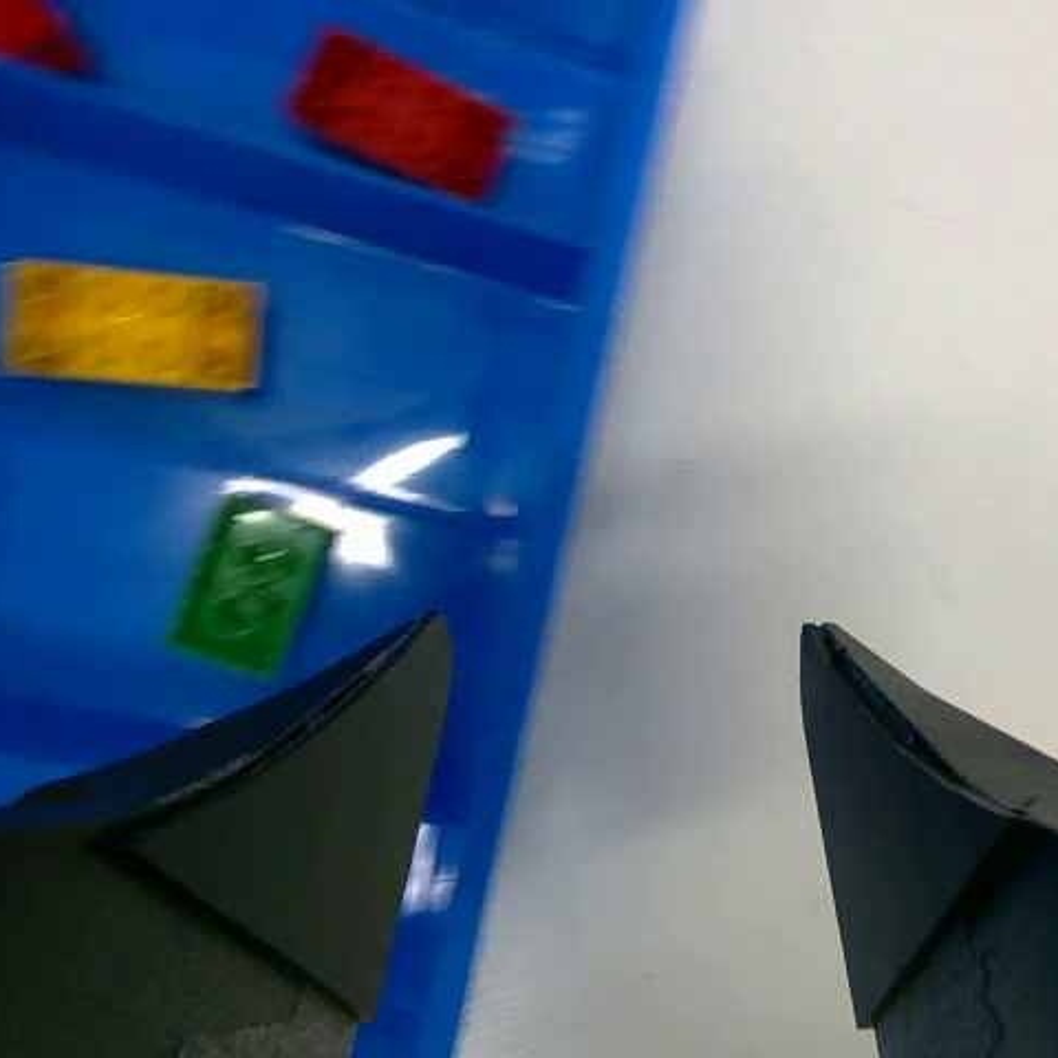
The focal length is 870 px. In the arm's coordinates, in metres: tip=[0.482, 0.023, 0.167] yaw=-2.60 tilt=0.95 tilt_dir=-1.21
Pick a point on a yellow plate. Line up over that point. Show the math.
Yellow plate: pixel (73, 320)
Spot straight below the gripper: (563, 615)
Gap right in the image ≈ -0.135 m
Gap up in the image ≈ 0.081 m
Image right, in the arm's axes = (cos(yaw), sin(yaw)) = (cos(-2.60), sin(-2.60)) = (-0.857, -0.516)
Image up, in the arm's axes = (-sin(yaw), cos(yaw)) = (0.516, -0.857)
Move = gap right · image right + gap up · image up = -0.135 · (-0.857, -0.516) + 0.081 · (0.516, -0.857) = (0.157, 0.000) m
Goal = tip + move = (0.482, 0.023) + (0.157, 0.000) = (0.639, 0.023) m
Length of the move = √(0.157² + 0.000²) = 0.157 m
Lined up before the move (within 0.02 m)? 0.157 ≥ 0.02, so no
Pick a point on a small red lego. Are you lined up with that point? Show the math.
Small red lego: pixel (366, 100)
Spot straight below the gripper: (563, 615)
Gap right in the image ≈ -0.056 m
Gap up in the image ≈ 0.156 m
Image right, in the arm's axes = (cos(yaw), sin(yaw)) = (cos(-2.60), sin(-2.60)) = (-0.857, -0.516)
Image up, in the arm's axes = (-sin(yaw), cos(yaw)) = (0.516, -0.857)
Move = gap right · image right + gap up · image up = -0.056 · (-0.857, -0.516) + 0.156 · (0.516, -0.857) = (0.128, -0.105) m
Goal = tip + move = (0.482, 0.023) + (0.128, -0.105) = (0.610, -0.082) m
Length of the move = √(0.128² + (-0.105)²) = 0.166 m
Lined up (within 0.02 m)? 0.166 ≥ 0.02, so no
